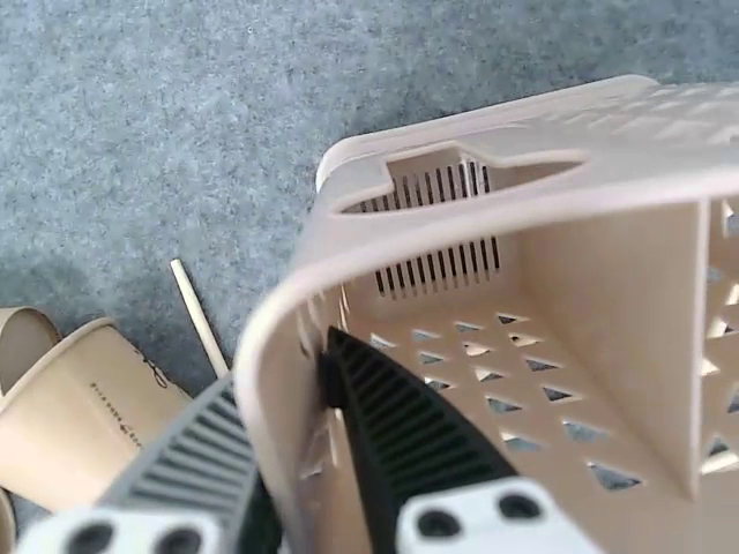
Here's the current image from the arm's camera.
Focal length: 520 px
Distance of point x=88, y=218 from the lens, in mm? 250 mm.
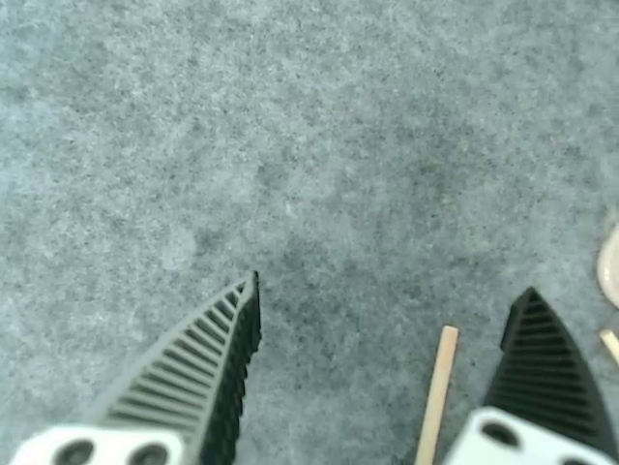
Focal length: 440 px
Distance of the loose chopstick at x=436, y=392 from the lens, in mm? 156 mm.
